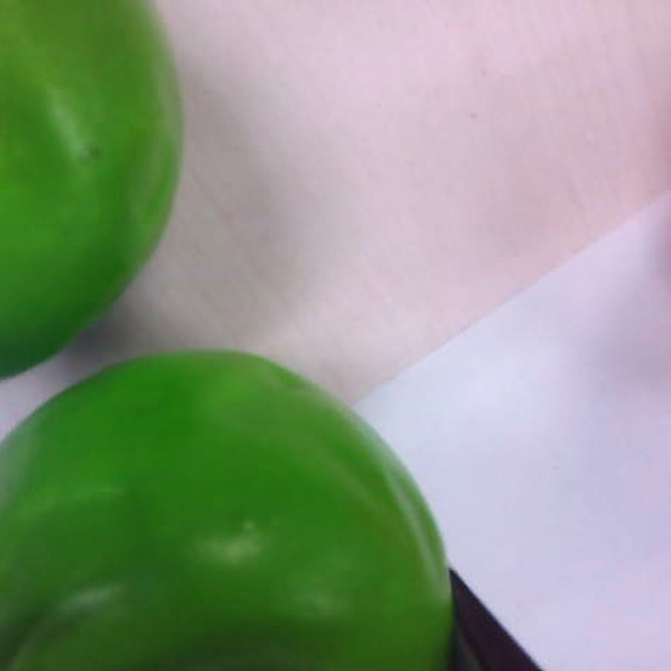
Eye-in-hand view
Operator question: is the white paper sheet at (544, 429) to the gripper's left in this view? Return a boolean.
false
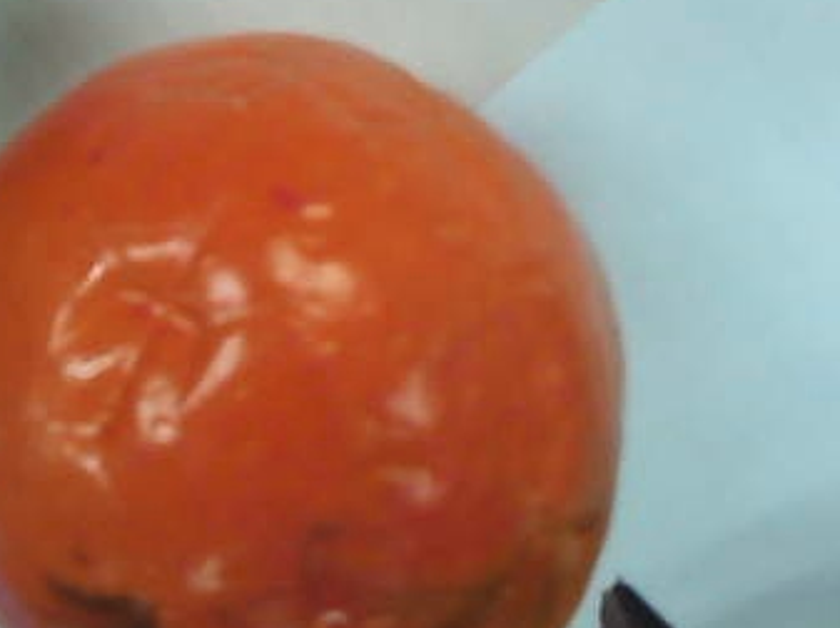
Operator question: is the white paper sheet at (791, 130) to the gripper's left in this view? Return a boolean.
false
